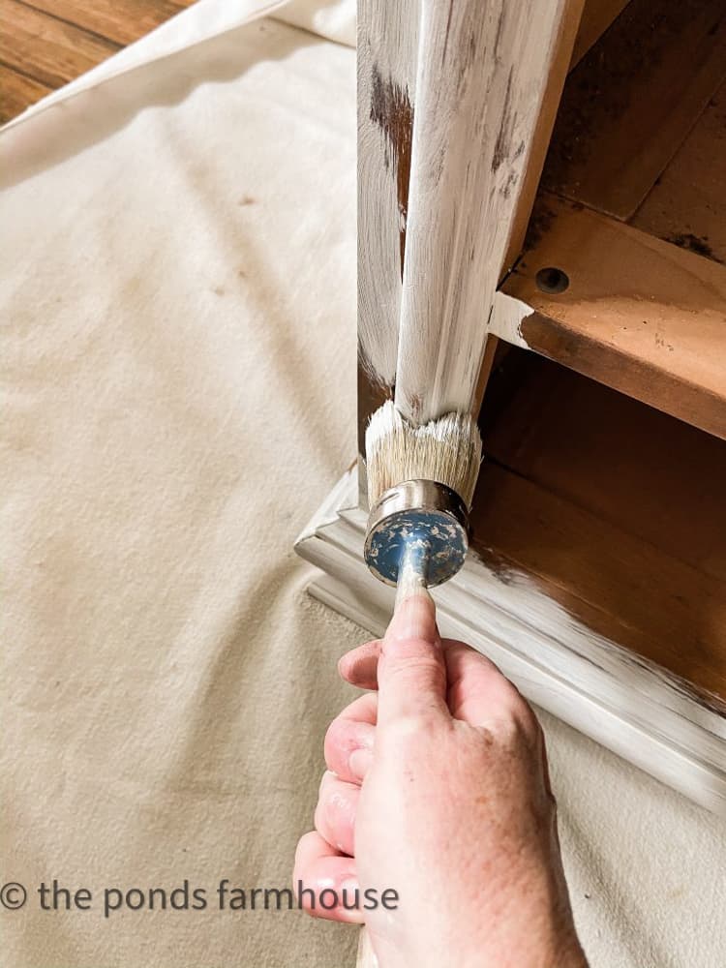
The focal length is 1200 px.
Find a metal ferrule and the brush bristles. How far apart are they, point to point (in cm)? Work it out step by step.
Metal ferrule: at (417, 531), depth ~ 46.1 cm
Brush bristles: at (422, 452), depth ~ 47.2 cm
Difference in the image plane ~ 3.1 cm
Depth difference = 47.2 - 46.1 = 1.1 cm
Distance = sqrt(difference in the image plane**2 + depth difference**2) = sqrt(3.1**2 + 1.1**2) = 3.3 cm
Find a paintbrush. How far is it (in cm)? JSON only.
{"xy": [419, 512], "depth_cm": 45.1}
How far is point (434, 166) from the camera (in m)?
0.384
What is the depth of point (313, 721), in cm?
58.2
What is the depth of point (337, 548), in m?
0.589
